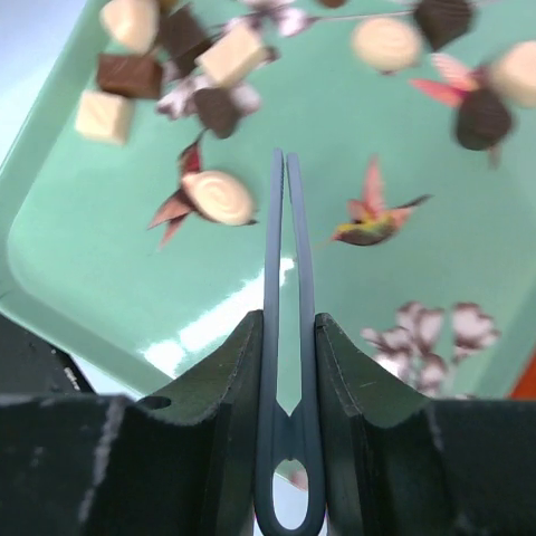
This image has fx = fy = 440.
If the dark chocolate at 485,122 and the brown rectangular chocolate at 133,75 swapped places, on which side of the dark chocolate at 485,122 would the brown rectangular chocolate at 133,75 then be in the image, left or right?
Right.
Which way would a fan aimed from the brown rectangular chocolate at 133,75 at the dark chocolate at 485,122 push the air, right or left as seen by the camera?
Right.
